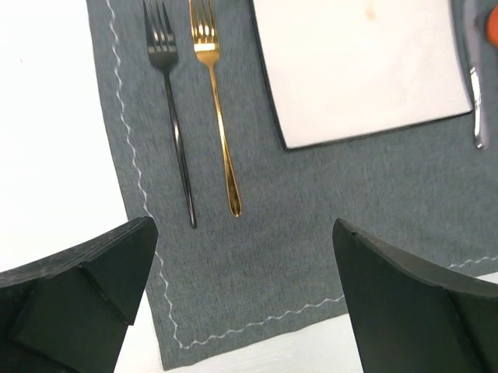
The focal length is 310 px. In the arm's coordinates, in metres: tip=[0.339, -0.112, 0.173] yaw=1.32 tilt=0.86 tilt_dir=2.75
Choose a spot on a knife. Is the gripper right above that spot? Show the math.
Knife: at (471, 15)
Spot straight below the gripper: (224, 197)
Gap right in the picture ≈ 0.285 m
Gap up in the picture ≈ 0.211 m
Picture right, in the arm's axes = (cos(yaw), sin(yaw)) = (cos(1.32), sin(1.32)) = (0.248, 0.969)
Picture up, in the arm's axes = (-sin(yaw), cos(yaw)) = (-0.969, 0.248)
Move = gap right * picture right + gap up * picture up = 0.285 * (0.248, 0.969) + 0.211 * (-0.969, 0.248) = (-0.134, 0.328) m
Target = tip + move = (0.339, -0.112) + (-0.134, 0.328) = (0.205, 0.216) m
Distance to move = sqrt((-0.134)^2 + 0.328^2) = 0.354 m
Lined up (within 0.02 m)? 0.354 >= 0.02, so no
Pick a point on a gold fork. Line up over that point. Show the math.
Gold fork: at (205, 34)
Spot straight below the gripper: (224, 197)
Gap right in the picture ≈ -0.020 m
Gap up in the picture ≈ 0.166 m
Picture right, in the arm's axes = (cos(yaw), sin(yaw)) = (cos(1.32), sin(1.32)) = (0.248, 0.969)
Picture up, in the arm's axes = (-sin(yaw), cos(yaw)) = (-0.969, 0.248)
Move = gap right * picture right + gap up * picture up = -0.020 * (0.248, 0.969) + 0.166 * (-0.969, 0.248) = (-0.166, 0.022) m
Target = tip + move = (0.339, -0.112) + (-0.166, 0.022) = (0.173, -0.090) m
Distance to move = sqrt((-0.166)^2 + 0.022^2) = 0.167 m
Already lined up (within 0.02 m)? 0.167 >= 0.02, so no
